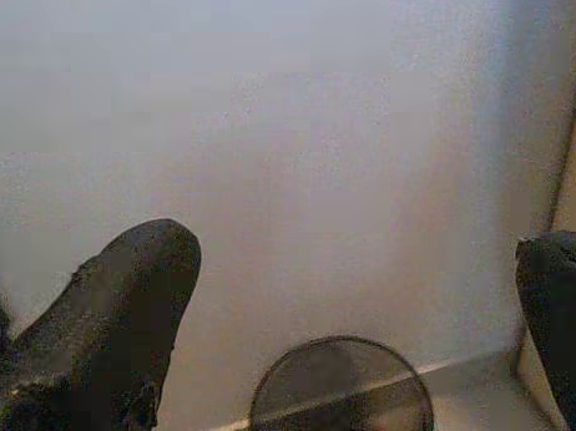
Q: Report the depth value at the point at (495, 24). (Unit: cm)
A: About 51.7 centimetres.
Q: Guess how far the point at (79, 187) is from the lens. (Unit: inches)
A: I'd estimate 20.7 inches.
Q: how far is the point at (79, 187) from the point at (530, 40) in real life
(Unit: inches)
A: Roughly 19.7 inches.
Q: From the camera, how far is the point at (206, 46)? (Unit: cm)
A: Estimated at 47.0 centimetres.
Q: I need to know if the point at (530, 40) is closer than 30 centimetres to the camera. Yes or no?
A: no
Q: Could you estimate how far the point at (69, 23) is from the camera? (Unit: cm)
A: That's 43.5 centimetres.
